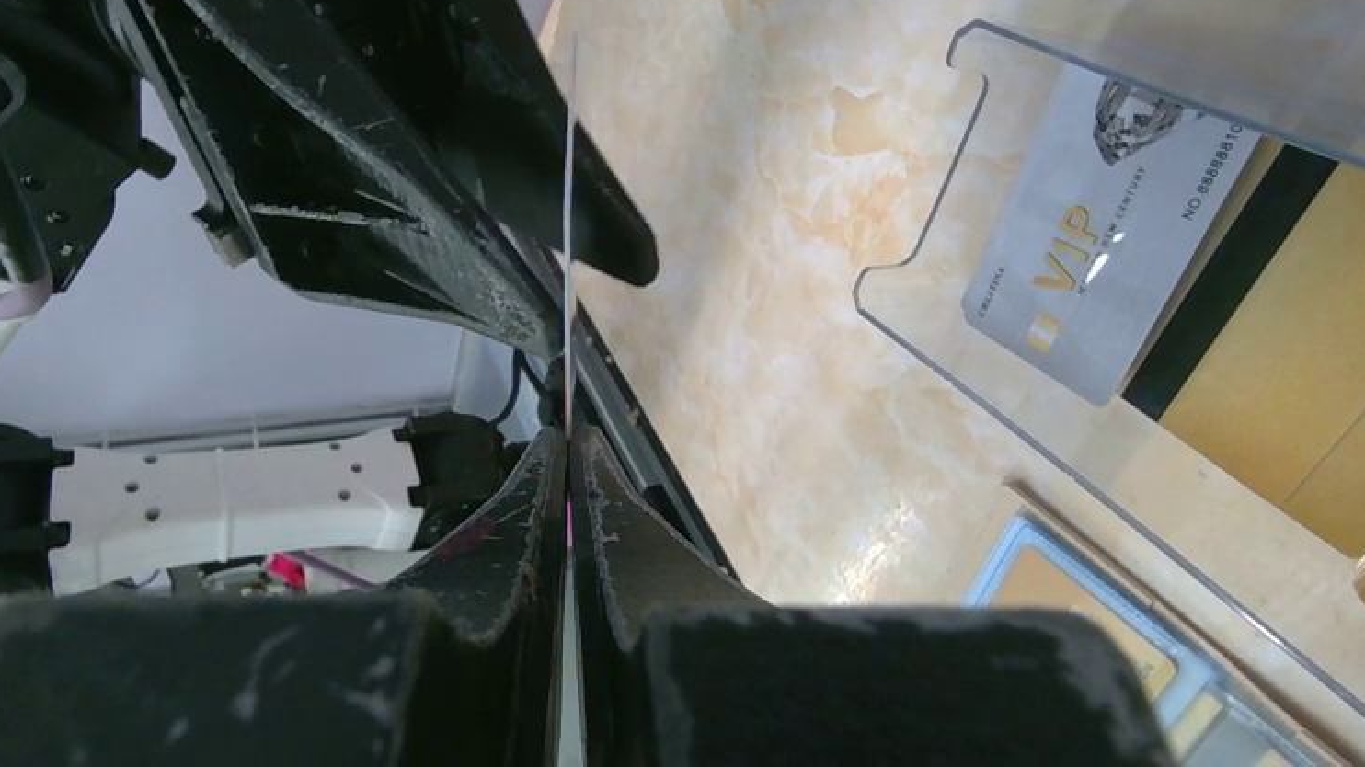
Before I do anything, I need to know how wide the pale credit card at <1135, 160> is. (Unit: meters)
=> 0.053m
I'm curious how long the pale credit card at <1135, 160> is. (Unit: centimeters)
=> 8.2cm
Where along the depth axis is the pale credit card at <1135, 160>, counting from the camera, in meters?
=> 0.214m
